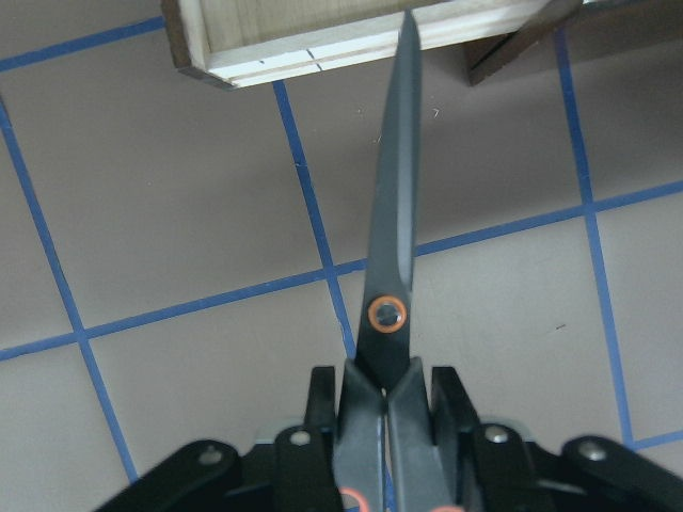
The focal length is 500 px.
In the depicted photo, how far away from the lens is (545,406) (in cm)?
46.5

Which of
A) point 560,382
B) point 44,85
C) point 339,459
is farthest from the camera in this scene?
point 560,382

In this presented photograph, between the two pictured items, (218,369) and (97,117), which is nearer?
(97,117)

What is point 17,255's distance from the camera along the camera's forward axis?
1.445 feet

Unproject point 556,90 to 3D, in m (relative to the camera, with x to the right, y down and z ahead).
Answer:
(0.171, -0.136, 0.412)

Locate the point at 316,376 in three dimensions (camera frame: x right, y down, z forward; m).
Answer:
(-0.010, 0.035, 0.144)

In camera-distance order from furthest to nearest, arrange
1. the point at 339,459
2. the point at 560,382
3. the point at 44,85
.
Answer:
the point at 560,382, the point at 44,85, the point at 339,459

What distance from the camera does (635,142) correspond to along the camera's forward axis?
419 mm

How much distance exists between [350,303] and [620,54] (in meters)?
0.305

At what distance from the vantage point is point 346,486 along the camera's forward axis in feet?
0.425

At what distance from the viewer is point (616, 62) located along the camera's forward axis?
0.407 metres

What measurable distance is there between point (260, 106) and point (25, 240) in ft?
0.789

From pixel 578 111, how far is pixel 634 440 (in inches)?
12.21

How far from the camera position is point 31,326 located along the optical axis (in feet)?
1.485

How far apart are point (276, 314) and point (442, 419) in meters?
0.334

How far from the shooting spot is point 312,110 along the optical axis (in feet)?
1.369

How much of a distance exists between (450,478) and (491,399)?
14.37 inches

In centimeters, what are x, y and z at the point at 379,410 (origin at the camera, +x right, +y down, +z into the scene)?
(0.8, 4.2, 13.6)

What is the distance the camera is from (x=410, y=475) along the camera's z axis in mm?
131

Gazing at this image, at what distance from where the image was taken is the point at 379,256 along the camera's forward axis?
5.67 inches

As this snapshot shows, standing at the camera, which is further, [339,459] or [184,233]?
[184,233]

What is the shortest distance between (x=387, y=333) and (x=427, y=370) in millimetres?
333

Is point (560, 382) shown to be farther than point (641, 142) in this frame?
Yes
